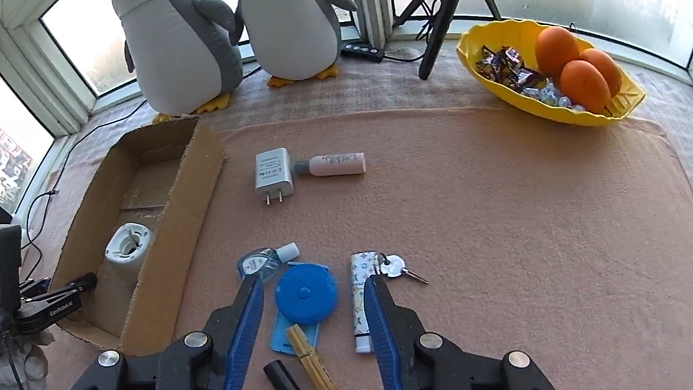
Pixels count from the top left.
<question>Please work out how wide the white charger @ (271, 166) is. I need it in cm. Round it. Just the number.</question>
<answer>4</answer>
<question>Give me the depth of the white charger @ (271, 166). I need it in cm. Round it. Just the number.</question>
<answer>30</answer>
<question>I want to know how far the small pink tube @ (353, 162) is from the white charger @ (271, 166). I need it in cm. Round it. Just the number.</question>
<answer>8</answer>
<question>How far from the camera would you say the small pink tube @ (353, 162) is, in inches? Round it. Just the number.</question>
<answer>11</answer>
